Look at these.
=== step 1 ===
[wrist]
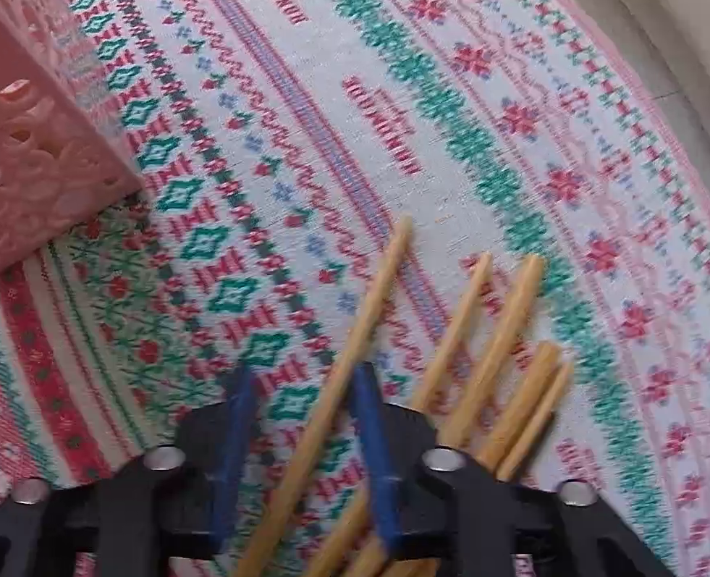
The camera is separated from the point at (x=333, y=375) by 0.13 meters.
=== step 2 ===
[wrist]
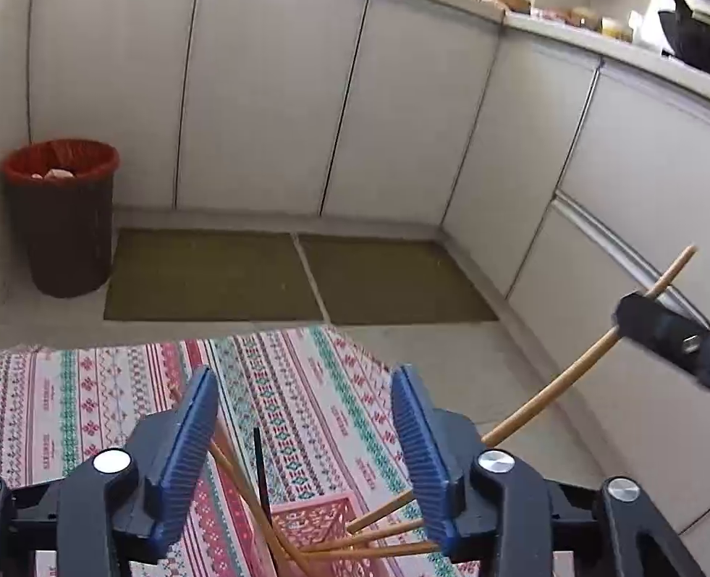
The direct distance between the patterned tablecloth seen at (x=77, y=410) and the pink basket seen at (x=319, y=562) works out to 0.29 meters.
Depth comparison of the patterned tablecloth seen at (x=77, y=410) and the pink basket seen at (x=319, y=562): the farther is the patterned tablecloth.
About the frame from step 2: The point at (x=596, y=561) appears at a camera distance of 0.06 meters.
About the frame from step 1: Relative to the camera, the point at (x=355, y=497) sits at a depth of 0.12 meters.
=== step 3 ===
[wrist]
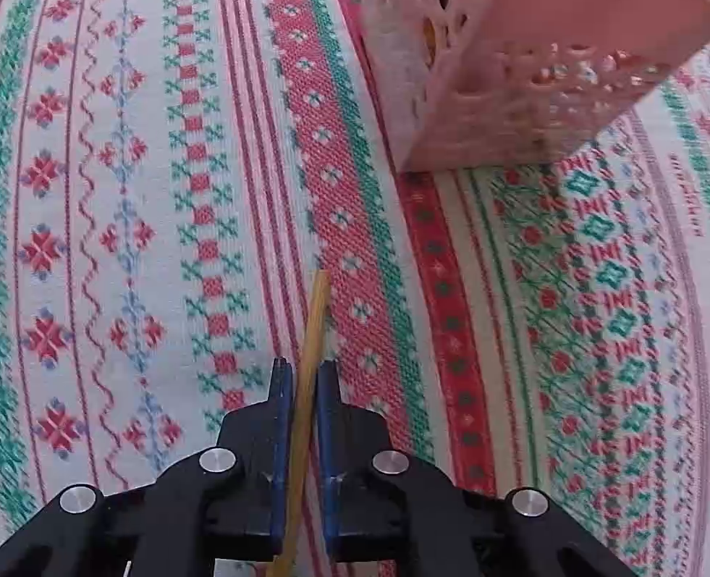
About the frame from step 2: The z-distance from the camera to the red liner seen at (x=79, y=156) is 0.84 meters.
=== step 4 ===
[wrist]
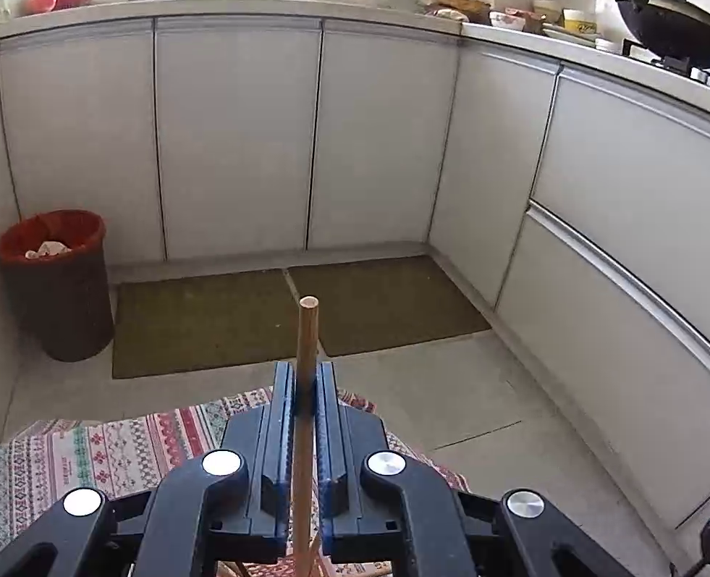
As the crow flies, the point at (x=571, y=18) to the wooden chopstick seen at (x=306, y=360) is 1.48 meters.
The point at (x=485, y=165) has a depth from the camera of 1.10 meters.
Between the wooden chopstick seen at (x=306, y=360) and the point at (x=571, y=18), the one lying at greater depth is the point at (x=571, y=18).
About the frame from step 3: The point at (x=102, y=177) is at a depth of 0.13 meters.
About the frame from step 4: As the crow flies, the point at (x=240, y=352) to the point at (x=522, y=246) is 0.72 meters.
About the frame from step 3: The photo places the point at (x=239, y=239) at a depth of 0.13 meters.
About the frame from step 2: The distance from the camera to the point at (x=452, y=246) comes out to 1.39 meters.
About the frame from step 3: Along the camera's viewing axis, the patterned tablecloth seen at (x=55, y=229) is 0.12 meters out.
